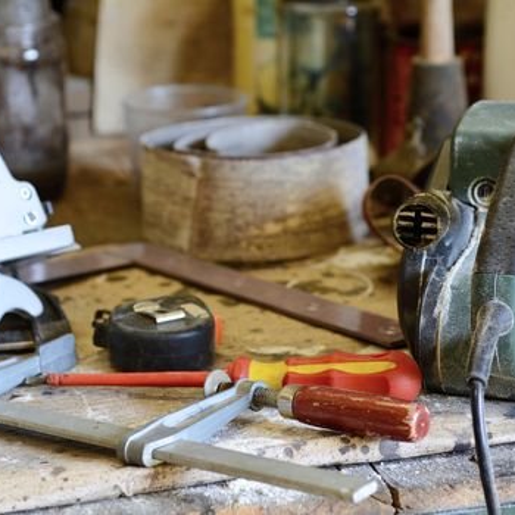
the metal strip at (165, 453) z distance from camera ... 1013 millimetres
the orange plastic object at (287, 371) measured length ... 216 millimetres
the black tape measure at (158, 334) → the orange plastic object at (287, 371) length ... 83 millimetres
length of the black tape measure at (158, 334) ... 72 millimetres
